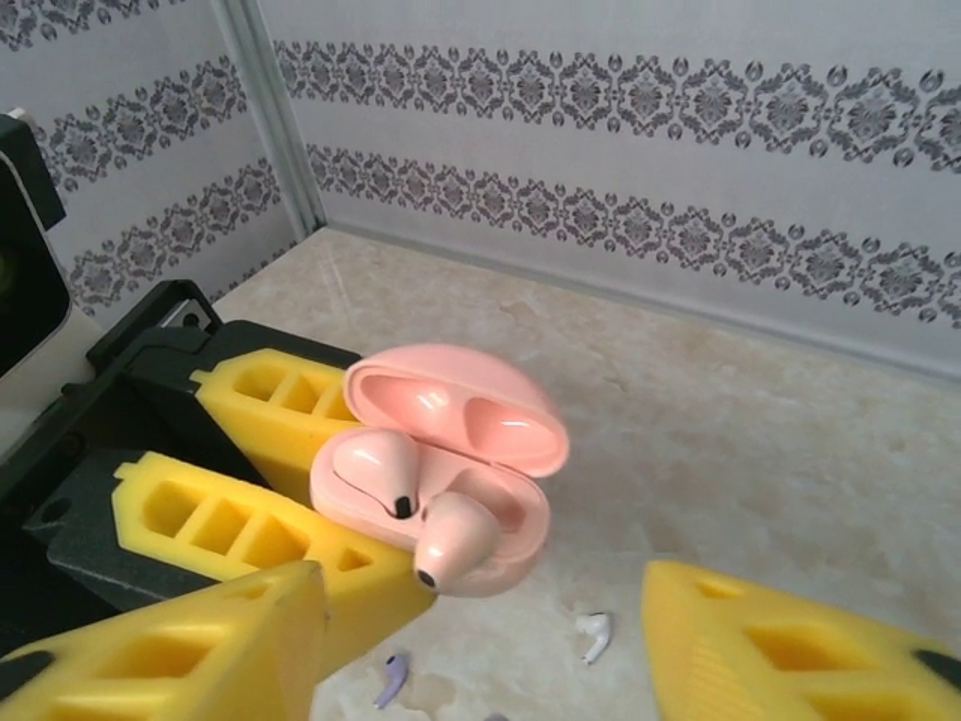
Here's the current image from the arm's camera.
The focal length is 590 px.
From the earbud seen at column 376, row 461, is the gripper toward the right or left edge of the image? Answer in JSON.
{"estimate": "right"}
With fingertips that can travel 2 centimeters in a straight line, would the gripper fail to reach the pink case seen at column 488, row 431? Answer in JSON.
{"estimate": true}
